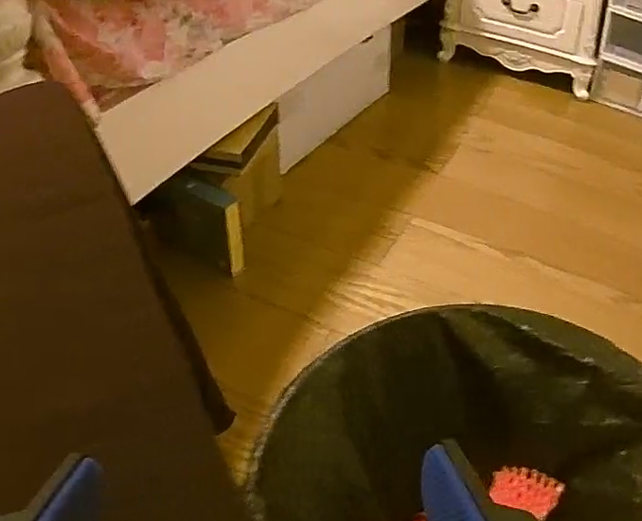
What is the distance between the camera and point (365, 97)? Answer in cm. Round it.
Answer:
around 153 centimetres
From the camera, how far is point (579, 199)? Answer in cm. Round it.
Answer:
around 128 centimetres
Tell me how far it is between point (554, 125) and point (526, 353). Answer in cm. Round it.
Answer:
around 141 centimetres
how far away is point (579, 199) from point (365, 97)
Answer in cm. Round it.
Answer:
around 62 centimetres
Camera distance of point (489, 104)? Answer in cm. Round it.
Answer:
around 163 centimetres
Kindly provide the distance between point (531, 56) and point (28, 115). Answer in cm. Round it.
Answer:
around 174 centimetres
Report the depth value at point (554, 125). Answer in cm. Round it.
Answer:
around 156 centimetres
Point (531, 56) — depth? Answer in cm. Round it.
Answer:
around 171 centimetres
